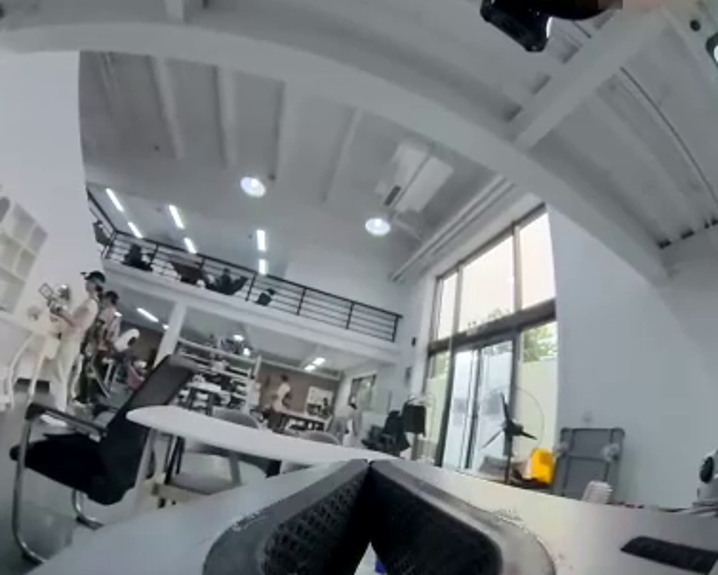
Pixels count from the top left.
Query: Q: distance between the spot at [471, 334] and the spot at [338, 75]? Measure in m. Format: JSON
Result: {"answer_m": 4.37}
Query: What's the camera depth reading for the spot at [400, 297]? Measure in m. Format: JSON
Result: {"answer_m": 7.17}
Query: Please tell me whether the spot at [338, 75] or the spot at [315, 406] is farther from the camera. Format: JSON
Result: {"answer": "spot at [315, 406]"}
Query: The spot at [471, 334] is it farther from camera than the spot at [446, 326]? Format: JSON
Result: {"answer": false}
Query: The spot at [315, 406] is how far from the spot at [446, 326]? Measure in m. Format: JSON
Result: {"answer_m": 3.46}
